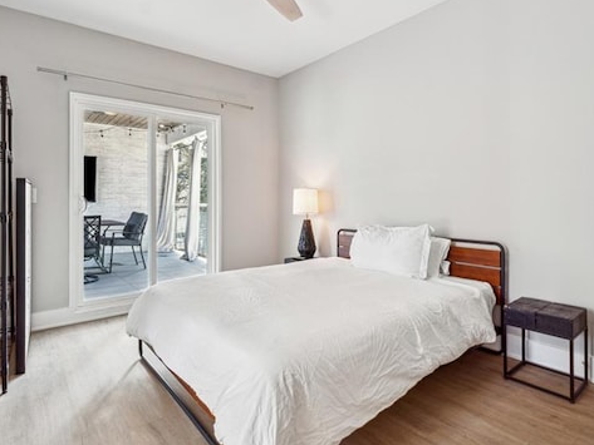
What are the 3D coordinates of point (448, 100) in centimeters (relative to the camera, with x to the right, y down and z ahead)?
(125, -102, 309)

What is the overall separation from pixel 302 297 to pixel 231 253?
94.5 inches

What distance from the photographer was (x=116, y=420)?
1878 mm

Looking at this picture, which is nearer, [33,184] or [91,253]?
[33,184]

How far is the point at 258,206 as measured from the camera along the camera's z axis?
183 inches

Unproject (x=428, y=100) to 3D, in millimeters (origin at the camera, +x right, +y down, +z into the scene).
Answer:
(1138, -1070, 3220)

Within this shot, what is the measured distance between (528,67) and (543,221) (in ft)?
3.58

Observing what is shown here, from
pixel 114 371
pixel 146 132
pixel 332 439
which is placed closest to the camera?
pixel 332 439

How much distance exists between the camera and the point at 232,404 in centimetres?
140

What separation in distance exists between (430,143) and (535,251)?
117 centimetres

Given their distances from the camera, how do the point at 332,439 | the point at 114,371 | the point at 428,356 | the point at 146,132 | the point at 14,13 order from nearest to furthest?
1. the point at 332,439
2. the point at 428,356
3. the point at 114,371
4. the point at 14,13
5. the point at 146,132

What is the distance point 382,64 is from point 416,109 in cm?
63

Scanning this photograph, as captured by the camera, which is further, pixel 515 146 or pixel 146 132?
pixel 146 132

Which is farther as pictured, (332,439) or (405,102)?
(405,102)

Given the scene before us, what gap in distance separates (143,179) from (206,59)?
159 centimetres

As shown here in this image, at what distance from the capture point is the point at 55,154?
123 inches

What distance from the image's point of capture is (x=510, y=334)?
2827 millimetres

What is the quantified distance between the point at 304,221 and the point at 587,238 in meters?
2.47

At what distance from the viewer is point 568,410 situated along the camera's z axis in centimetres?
216

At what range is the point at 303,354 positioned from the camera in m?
1.48

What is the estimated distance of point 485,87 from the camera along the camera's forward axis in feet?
9.42

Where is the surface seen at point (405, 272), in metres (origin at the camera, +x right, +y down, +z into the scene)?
(0.81, 0.38, 2.84)

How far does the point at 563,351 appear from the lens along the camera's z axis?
2.56m
